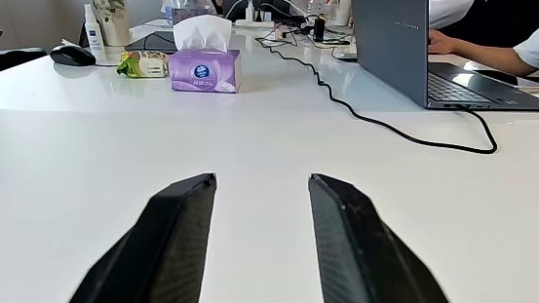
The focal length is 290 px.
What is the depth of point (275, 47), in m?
0.965
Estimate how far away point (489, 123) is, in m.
0.453
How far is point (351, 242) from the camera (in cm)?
6.2
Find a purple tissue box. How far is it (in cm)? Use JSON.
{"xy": [196, 70], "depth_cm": 54.7}
